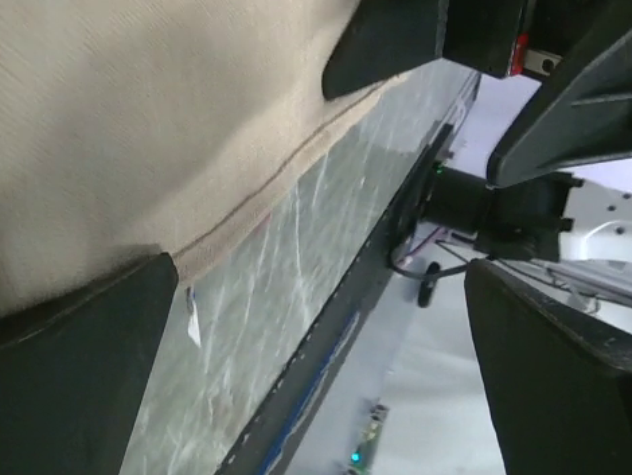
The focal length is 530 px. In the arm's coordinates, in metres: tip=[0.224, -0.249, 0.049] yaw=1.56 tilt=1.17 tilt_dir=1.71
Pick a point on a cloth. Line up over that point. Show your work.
Cloth: at (121, 39)
Going straight down, the gripper lands at: (183, 221)
Gap right in the picture ~ -0.006 m
Gap up in the picture ~ 0.063 m
Picture right, in the arm's axes = (cos(yaw), sin(yaw)) = (cos(1.56), sin(1.56)) = (0.011, 1.000)
Picture up, in the arm's axes = (-sin(yaw), cos(yaw)) = (-1.000, 0.011)
Move = gap right * picture right + gap up * picture up = -0.006 * (0.011, 1.000) + 0.063 * (-1.000, 0.011) = (-0.063, -0.005) m
New position = tip + move = (0.224, -0.249) + (-0.063, -0.005) = (0.161, -0.254) m
Distance to move = sqrt((-0.063)**2 + (-0.005)**2) = 0.063 m
Lined up before the move (within 0.02 m)? 0.063 >= 0.02, so no
